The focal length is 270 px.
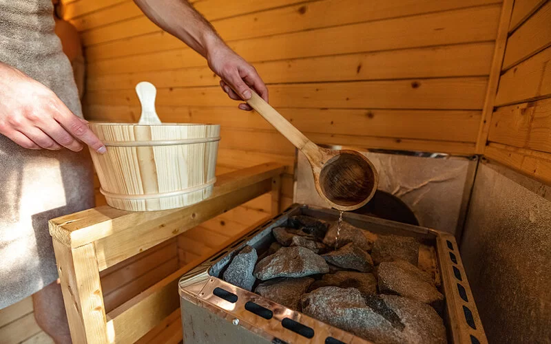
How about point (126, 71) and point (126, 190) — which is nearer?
point (126, 190)

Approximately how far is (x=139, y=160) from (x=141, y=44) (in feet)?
5.08

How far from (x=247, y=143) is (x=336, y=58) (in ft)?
2.07

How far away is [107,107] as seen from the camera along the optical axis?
2.05m

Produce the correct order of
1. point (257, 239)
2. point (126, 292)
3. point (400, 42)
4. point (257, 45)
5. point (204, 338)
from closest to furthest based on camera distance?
point (204, 338)
point (257, 239)
point (400, 42)
point (257, 45)
point (126, 292)

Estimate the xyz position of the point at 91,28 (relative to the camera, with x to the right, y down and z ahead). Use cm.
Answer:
(-135, -105, 195)

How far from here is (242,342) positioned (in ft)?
1.64

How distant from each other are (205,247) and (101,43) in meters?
1.66

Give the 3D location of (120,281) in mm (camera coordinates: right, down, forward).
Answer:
(-1027, 722, 1761)

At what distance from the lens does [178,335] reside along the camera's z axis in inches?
47.5

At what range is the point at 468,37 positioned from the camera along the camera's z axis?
0.93 metres

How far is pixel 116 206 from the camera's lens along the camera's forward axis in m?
0.66

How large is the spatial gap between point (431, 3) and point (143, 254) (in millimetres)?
2110

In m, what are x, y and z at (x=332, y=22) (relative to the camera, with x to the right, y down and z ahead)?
(0.24, -0.64, 1.13)

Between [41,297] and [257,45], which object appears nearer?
[41,297]

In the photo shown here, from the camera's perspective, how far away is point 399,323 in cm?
49

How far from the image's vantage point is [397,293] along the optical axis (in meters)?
0.59

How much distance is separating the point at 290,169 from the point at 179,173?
794mm

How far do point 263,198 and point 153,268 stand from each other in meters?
1.07

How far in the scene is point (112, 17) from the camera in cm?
181

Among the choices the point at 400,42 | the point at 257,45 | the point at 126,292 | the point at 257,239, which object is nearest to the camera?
the point at 257,239

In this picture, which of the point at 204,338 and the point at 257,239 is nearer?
the point at 204,338

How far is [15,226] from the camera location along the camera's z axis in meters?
0.70
